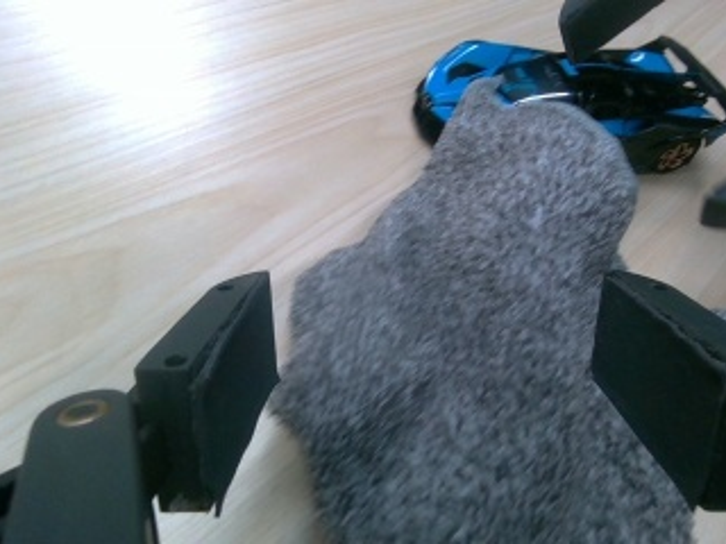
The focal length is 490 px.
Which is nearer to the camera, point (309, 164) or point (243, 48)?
point (309, 164)

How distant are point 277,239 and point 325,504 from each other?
0.102 m

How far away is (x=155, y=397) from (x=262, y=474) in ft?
0.247

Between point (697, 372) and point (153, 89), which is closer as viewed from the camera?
point (697, 372)

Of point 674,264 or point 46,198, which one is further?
point 674,264

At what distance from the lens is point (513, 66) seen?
0.226 meters

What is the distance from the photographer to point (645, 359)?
78 millimetres

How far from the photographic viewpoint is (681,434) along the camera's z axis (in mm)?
68

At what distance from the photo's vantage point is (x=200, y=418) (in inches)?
2.76

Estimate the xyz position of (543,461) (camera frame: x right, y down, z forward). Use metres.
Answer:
(0.037, 0.039, 0.098)

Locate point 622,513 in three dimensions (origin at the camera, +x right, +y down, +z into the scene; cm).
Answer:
(5.5, 5.1, 10.1)

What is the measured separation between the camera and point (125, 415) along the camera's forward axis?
2.58 inches

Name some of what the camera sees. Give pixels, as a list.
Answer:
- sock (482, 341)

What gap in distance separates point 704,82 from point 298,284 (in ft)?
0.743

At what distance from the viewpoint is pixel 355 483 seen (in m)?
0.099

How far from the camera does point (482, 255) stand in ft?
0.431

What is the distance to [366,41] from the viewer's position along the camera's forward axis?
0.854ft

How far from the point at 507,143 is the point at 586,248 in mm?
52
